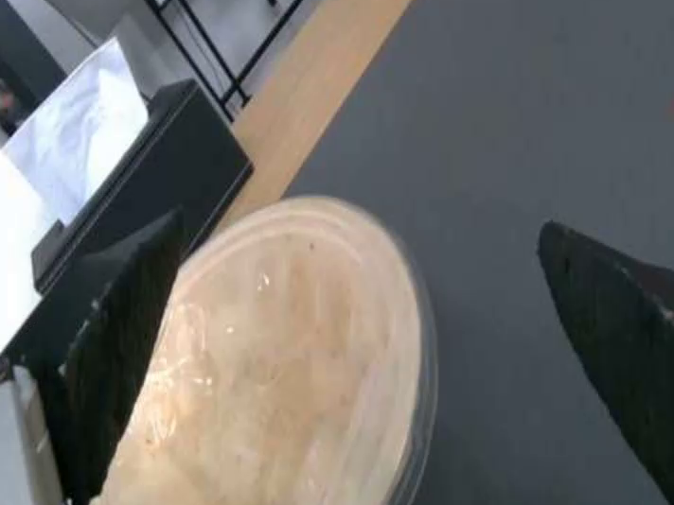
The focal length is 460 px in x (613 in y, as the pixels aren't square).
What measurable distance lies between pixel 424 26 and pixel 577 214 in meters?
0.241

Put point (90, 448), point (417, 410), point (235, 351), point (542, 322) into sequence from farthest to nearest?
point (235, 351)
point (542, 322)
point (417, 410)
point (90, 448)

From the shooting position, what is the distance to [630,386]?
95 mm

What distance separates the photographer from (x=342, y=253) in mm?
198

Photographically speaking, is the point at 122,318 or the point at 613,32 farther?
the point at 613,32

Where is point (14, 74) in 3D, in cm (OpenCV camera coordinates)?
(-43.3, -18.0, 59.8)

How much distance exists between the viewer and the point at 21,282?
52.1cm

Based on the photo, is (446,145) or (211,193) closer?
(446,145)

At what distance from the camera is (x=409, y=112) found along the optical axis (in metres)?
0.350

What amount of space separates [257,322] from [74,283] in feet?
0.533

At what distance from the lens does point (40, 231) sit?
1.718 feet

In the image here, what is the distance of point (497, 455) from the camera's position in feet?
0.598

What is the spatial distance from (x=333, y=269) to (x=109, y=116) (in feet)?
1.155

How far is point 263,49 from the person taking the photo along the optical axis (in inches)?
103.48

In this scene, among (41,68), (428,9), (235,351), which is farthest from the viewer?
(41,68)

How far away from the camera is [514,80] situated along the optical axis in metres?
0.295

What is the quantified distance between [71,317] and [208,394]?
179mm

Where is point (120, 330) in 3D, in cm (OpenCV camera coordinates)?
(-4.4, 1.2, 9.2)

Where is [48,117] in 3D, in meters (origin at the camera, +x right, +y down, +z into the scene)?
(-0.266, -0.094, 0.414)

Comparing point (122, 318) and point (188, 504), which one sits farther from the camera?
point (188, 504)

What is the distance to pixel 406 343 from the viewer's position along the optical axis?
14.2 centimetres

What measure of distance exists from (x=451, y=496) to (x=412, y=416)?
0.237ft

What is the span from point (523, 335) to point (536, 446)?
0.039 m
